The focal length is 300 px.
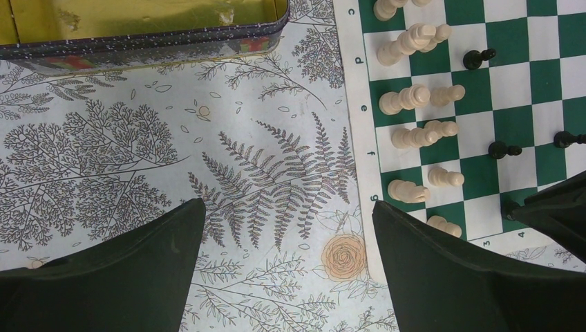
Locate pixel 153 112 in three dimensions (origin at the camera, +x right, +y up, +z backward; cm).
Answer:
(-10.1, 4.1, -21.0)

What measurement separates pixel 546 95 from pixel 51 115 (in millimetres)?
399

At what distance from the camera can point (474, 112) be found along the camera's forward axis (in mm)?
253

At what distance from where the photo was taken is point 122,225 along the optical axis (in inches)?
8.35

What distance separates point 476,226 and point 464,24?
0.17 meters

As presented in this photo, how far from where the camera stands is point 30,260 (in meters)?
0.20

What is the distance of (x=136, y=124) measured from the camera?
0.686 feet

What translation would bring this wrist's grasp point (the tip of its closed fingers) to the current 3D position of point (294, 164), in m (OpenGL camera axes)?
(0.002, 0.022, -0.081)

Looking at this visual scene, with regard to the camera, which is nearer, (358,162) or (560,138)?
(358,162)

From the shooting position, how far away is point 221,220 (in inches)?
8.83

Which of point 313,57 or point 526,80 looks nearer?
point 313,57

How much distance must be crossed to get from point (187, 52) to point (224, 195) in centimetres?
10.2

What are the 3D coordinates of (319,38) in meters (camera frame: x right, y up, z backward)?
(0.019, 0.100, -0.226)

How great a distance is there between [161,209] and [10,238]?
0.10 m

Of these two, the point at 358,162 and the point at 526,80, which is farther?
the point at 526,80

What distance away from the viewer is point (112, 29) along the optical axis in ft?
0.65

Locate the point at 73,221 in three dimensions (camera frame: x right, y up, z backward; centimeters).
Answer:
(-15.6, -3.7, -20.6)

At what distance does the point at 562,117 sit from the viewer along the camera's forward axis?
269 millimetres

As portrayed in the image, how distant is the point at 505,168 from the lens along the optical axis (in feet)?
0.86

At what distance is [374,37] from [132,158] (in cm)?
20.4

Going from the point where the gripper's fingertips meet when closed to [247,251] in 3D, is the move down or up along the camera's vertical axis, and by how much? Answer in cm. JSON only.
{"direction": "down", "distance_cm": 4.5}

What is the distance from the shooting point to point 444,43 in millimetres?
243

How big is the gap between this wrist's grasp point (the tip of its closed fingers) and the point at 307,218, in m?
0.09

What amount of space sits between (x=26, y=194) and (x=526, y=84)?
403 millimetres

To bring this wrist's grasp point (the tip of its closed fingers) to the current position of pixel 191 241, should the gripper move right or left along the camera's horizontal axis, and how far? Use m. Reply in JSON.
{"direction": "left", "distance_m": 0.043}
